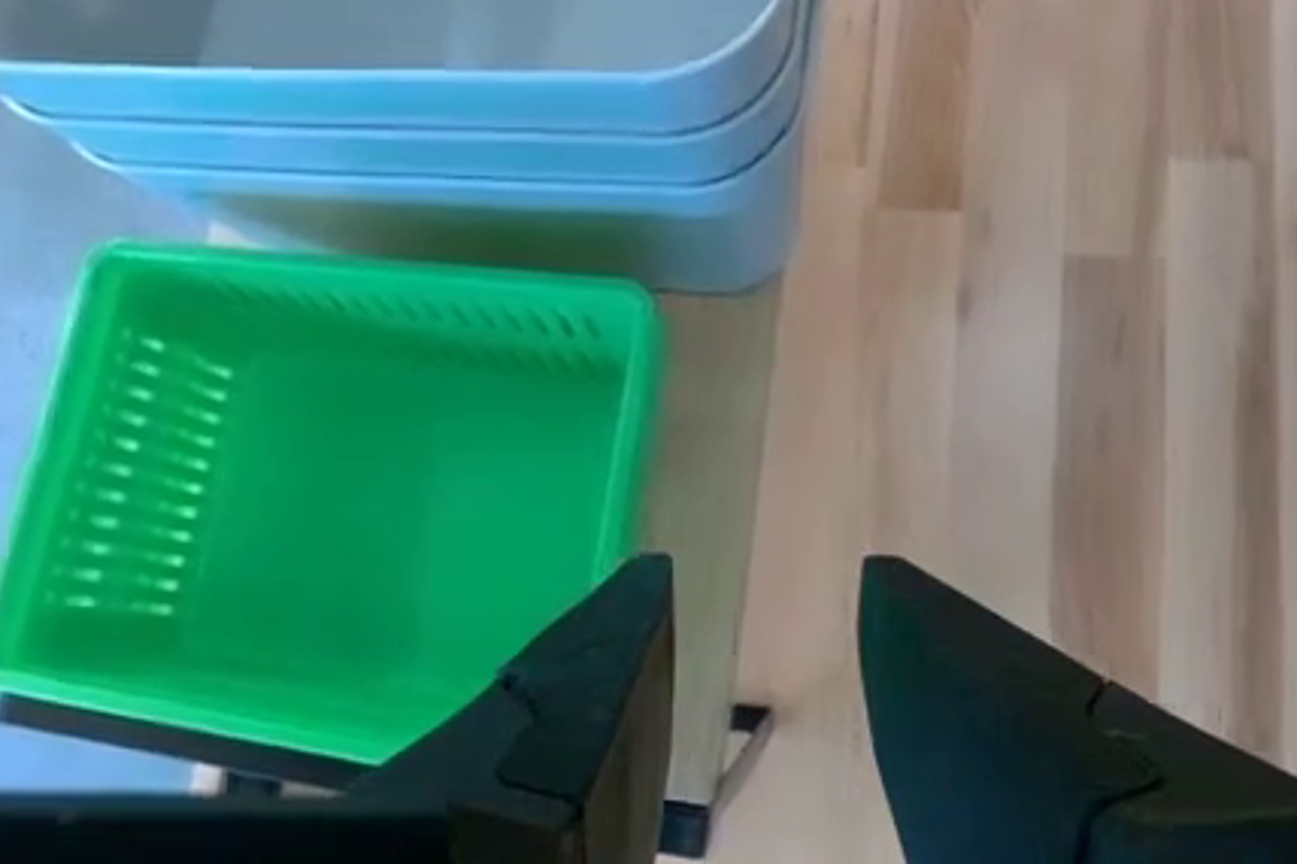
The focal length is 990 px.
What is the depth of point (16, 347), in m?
1.492
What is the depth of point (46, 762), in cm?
133.2
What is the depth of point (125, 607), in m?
0.269
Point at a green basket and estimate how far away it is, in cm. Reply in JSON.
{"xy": [325, 498], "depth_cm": 29.6}
